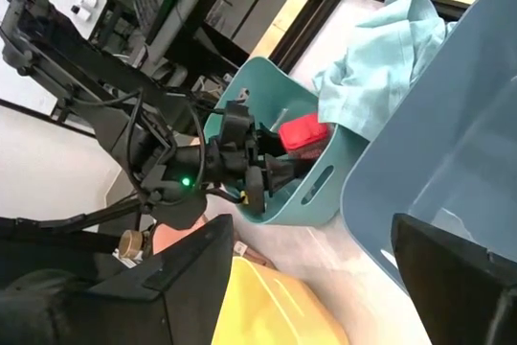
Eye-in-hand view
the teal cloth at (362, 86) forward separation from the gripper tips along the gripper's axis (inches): 10.7
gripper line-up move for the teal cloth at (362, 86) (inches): right 3.0, then up 1.0
